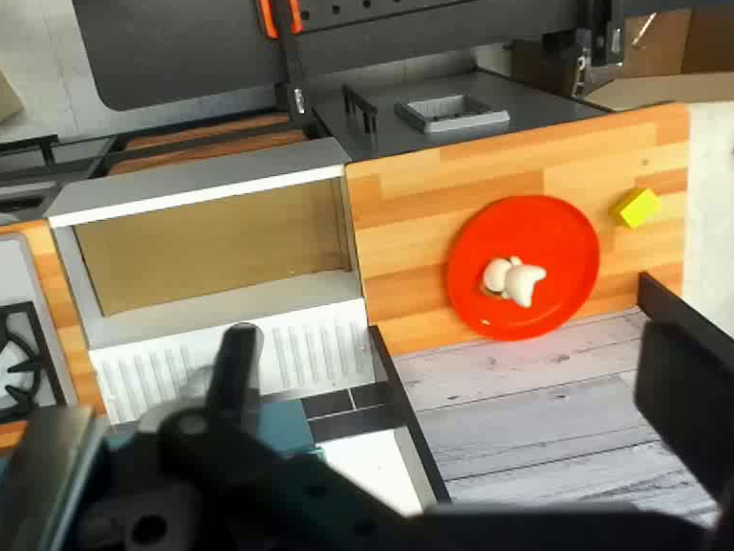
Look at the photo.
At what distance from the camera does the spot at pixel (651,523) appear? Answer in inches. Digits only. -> 3.9
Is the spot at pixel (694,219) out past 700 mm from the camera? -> Yes
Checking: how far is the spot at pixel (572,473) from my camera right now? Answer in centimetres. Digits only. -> 63.1
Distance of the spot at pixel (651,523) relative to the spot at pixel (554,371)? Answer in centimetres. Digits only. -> 70.6
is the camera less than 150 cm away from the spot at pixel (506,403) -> Yes
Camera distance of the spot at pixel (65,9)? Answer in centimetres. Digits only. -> 119.1
